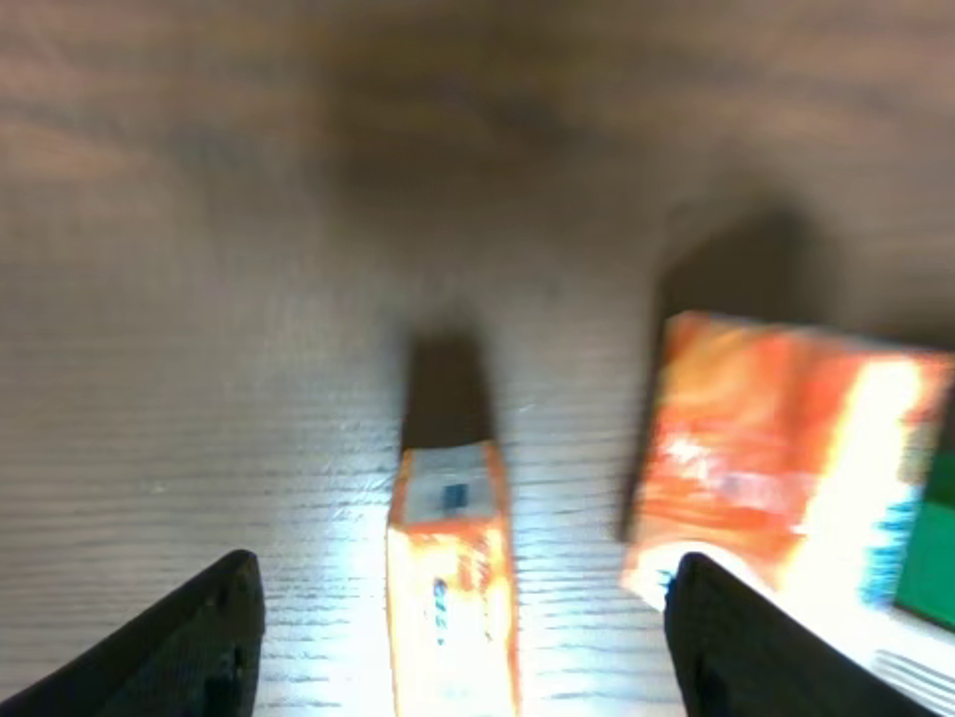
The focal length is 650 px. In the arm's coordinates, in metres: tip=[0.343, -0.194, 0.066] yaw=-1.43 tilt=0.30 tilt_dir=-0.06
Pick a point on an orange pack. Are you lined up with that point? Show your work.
Orange pack: at (452, 590)
Spot straight below the gripper: (445, 503)
Offset right in the picture ≈ 0.001 m
Offset up in the picture ≈ -0.014 m
Picture right, in the arm's axes = (cos(yaw), sin(yaw)) = (cos(-1.43), sin(-1.43)) = (0.140, -0.990)
Picture up, in the arm's axes = (-sin(yaw), cos(yaw)) = (0.990, 0.140)
Move = offset right × picture right + offset up × picture up = 0.001 × (0.140, -0.990) + (-0.014) × (0.990, 0.140) = (-0.014, -0.003) m
New position = tip + move = (0.343, -0.194) + (-0.014, -0.003) = (0.329, -0.197) m
Length of the move = √((-0.014)² + (-0.003)²) = 0.014 m
Lined up (within 0.02 m)? 0.014 < 0.02, so yes
